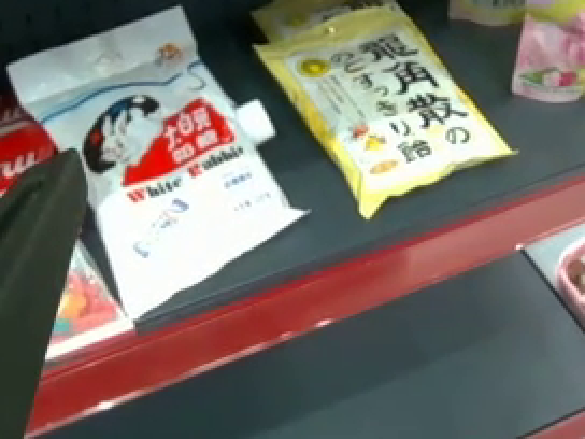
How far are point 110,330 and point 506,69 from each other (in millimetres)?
394

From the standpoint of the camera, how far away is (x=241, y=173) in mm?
492

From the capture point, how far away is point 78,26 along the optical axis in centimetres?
60.0

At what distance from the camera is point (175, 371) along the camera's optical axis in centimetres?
46.7

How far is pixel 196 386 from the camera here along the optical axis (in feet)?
2.791

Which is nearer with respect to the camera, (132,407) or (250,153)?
(250,153)

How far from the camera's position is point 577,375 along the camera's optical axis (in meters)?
0.847

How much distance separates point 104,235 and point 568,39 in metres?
0.377

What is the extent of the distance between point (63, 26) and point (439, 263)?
0.365 metres

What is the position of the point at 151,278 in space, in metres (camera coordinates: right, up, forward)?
(-0.091, -0.039, 0.458)

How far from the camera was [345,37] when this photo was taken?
1.947 feet

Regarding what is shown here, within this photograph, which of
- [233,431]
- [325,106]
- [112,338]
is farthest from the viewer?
[233,431]

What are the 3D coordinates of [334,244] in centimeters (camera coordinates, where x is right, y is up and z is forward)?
(2.9, -1.8, 48.9)

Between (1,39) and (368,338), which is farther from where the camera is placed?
(368,338)

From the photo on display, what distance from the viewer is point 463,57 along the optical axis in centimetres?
61.4

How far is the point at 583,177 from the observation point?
1.761ft

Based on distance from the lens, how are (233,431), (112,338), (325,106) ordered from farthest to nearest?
(233,431) → (325,106) → (112,338)

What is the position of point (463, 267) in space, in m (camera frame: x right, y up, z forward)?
(0.129, -0.037, 0.530)

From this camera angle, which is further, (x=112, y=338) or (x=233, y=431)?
(x=233, y=431)

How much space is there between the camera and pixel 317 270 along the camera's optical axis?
1.583ft

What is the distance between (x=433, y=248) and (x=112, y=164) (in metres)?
0.232

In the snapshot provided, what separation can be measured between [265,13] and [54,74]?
21.1cm

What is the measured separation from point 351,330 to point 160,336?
475 mm
